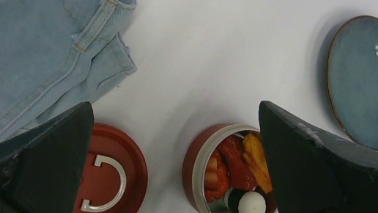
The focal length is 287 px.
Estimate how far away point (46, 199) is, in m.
0.096
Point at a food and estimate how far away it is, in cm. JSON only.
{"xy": [233, 157], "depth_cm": 31.8}
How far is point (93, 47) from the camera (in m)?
0.261
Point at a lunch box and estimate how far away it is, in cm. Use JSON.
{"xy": [192, 175], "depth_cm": 30.0}
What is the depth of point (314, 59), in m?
0.436
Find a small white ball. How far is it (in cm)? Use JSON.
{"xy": [251, 205], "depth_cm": 30.5}
